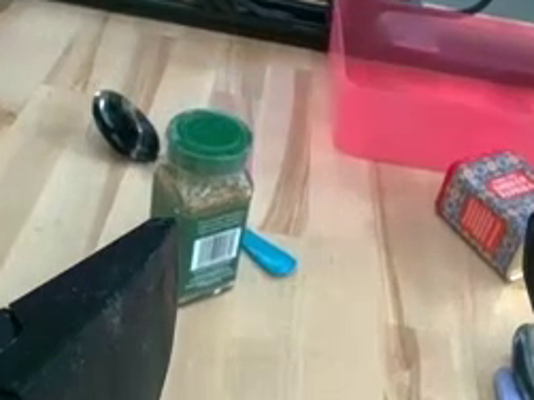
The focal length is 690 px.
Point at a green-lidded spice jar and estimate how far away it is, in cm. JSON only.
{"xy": [205, 186], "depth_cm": 34.8}
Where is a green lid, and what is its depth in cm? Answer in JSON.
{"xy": [209, 137], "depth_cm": 36.3}
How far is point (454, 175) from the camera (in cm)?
49.3
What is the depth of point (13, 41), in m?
0.595
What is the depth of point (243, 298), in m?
0.410
